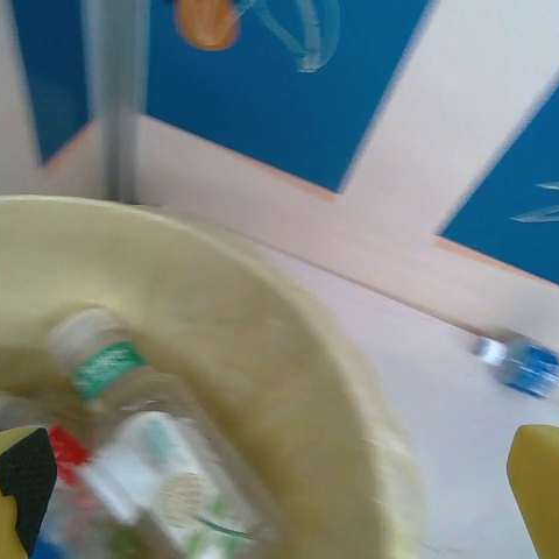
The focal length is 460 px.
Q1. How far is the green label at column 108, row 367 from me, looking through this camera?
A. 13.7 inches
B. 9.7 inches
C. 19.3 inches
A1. B.

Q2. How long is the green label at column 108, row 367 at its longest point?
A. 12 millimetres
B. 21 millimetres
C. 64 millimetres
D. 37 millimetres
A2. D.

